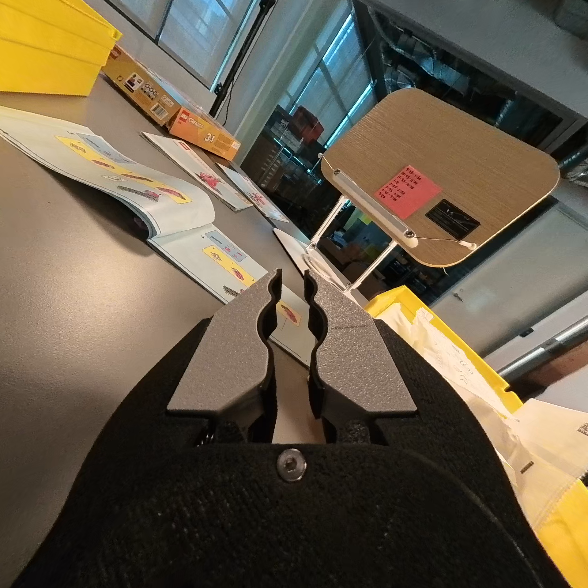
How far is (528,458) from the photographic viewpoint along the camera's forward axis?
0.204m

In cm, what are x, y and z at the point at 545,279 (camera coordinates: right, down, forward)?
(314.6, -18.2, 308.8)

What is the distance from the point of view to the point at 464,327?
3.533 metres

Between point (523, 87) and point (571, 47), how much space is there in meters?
0.315

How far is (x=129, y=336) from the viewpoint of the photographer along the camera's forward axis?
15.2cm

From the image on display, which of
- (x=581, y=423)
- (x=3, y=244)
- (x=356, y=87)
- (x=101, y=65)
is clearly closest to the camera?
(x=3, y=244)

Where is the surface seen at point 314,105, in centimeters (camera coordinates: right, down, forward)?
(36.7, -329.5, 431.9)

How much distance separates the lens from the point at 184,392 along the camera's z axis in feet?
0.225

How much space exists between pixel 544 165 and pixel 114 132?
62.8 cm

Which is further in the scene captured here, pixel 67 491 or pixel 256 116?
pixel 256 116

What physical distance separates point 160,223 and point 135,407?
203 mm

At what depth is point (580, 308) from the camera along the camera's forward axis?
2.967 m

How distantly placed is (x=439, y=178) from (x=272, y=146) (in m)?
3.823

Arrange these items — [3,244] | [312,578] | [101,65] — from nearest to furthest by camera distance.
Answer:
1. [312,578]
2. [3,244]
3. [101,65]

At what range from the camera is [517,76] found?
2.066 meters

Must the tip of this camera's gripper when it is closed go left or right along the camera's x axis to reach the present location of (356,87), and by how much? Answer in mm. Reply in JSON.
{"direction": "right", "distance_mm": 1200}

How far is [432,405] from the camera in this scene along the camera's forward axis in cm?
6.5

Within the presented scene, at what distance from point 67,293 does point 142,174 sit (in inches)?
8.03

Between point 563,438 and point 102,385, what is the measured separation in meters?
0.337

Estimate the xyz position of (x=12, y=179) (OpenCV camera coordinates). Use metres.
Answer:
(-0.204, -0.083, 0.178)

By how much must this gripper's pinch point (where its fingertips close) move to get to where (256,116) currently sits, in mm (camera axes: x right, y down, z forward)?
(-503, -2350, 3127)

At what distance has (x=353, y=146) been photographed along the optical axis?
0.494 m

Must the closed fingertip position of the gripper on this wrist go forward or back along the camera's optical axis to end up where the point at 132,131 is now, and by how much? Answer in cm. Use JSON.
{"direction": "forward", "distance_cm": 25.1}

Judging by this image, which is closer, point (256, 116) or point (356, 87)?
point (256, 116)

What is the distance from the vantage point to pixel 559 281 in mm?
3034

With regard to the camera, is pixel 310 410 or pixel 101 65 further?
pixel 101 65

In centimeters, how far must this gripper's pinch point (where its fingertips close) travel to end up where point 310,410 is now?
12.5
